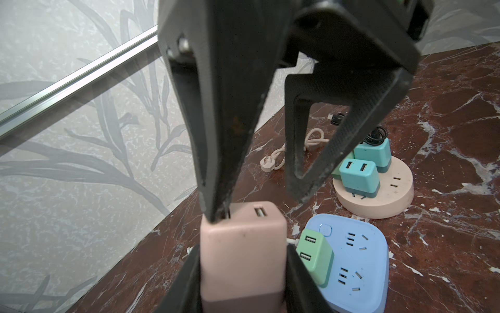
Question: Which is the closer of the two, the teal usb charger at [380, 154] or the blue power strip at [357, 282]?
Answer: blue power strip

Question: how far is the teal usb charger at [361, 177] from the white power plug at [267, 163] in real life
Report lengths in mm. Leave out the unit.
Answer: 223

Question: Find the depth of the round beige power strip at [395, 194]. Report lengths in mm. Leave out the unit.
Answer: 231

